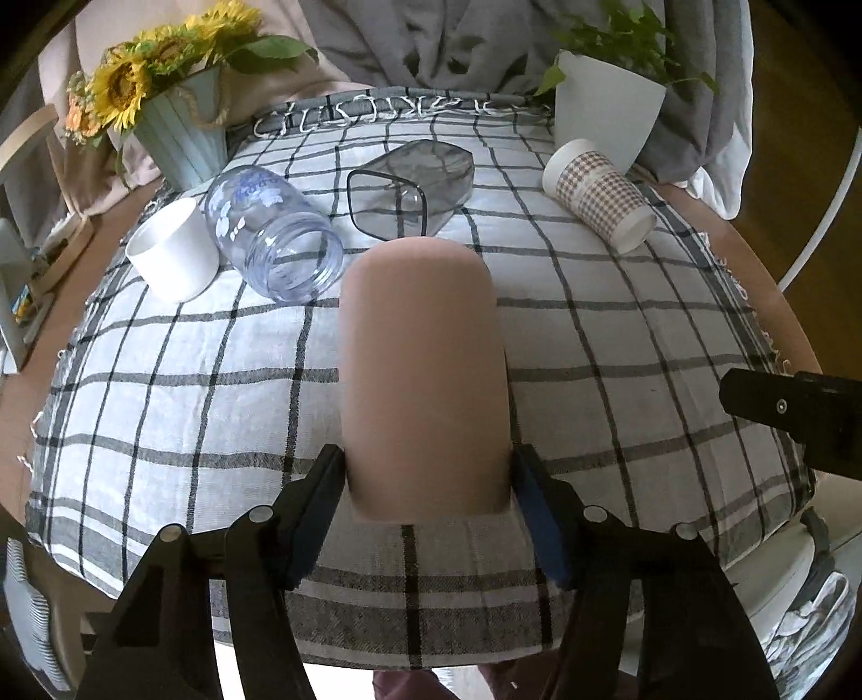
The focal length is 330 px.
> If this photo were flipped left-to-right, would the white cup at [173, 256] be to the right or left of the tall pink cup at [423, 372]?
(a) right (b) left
(a) right
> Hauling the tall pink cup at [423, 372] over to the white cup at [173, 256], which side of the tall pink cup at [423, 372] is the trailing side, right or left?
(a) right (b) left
(a) right
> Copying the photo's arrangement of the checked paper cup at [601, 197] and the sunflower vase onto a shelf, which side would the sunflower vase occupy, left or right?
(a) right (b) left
(b) left
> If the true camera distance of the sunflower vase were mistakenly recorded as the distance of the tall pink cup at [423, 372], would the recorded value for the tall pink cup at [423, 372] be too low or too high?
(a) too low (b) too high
(b) too high
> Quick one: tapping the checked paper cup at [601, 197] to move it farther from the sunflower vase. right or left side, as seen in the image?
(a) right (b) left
(b) left
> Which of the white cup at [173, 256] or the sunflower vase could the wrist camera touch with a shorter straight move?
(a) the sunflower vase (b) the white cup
(b) the white cup
